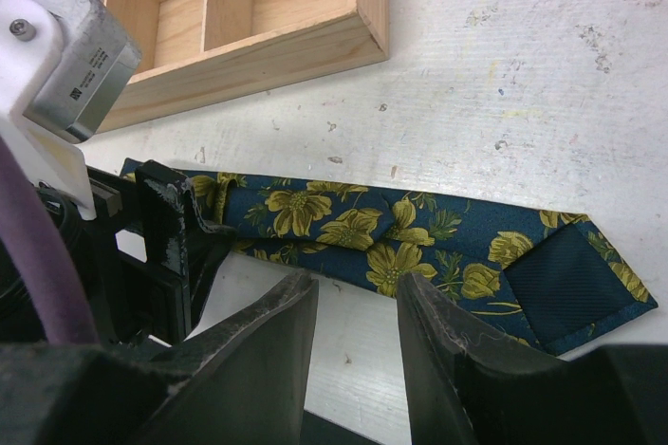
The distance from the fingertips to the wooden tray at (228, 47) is 7.4 inches.
